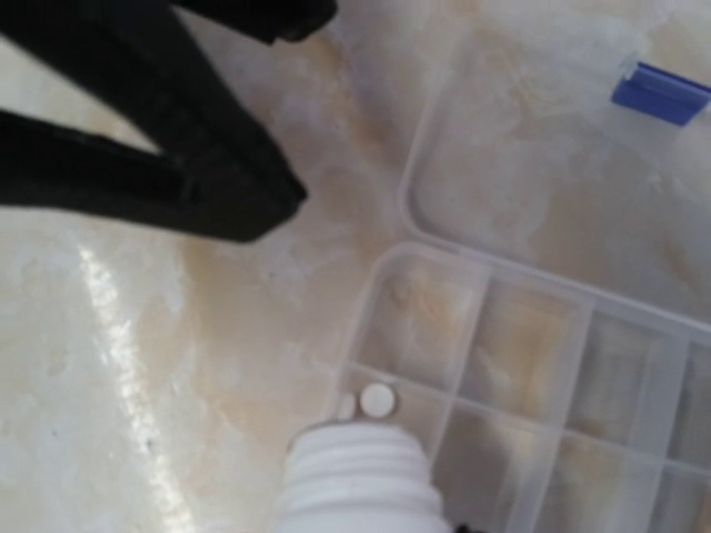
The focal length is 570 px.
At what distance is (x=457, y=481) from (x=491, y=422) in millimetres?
17

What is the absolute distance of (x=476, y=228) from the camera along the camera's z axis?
0.498 feet

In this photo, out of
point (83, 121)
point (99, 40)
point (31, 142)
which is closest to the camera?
point (99, 40)

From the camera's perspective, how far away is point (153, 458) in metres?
0.139

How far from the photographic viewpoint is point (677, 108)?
14.9cm

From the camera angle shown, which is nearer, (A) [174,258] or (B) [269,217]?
(B) [269,217]

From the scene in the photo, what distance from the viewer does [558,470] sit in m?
0.134

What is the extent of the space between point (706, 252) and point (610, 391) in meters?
0.051

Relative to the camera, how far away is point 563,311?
0.474ft

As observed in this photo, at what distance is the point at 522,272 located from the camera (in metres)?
0.148

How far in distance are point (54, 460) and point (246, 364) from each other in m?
0.060

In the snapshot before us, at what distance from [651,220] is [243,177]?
0.407 ft

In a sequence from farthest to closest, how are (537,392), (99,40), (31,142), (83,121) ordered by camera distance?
(83,121) > (537,392) > (31,142) > (99,40)

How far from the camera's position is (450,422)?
138 millimetres

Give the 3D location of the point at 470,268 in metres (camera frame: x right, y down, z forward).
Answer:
(0.032, 0.000, 0.149)

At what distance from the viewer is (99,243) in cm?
15.5

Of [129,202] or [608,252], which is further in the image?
[608,252]

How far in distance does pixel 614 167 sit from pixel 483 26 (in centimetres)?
6.1

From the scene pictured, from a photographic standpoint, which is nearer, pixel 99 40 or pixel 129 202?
pixel 99 40

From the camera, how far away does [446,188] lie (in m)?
0.155

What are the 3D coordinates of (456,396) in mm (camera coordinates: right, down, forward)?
(27, 33, 140)

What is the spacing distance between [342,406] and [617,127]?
0.374 ft

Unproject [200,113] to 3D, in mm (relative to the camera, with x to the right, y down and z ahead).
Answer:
(-18, -19, 67)
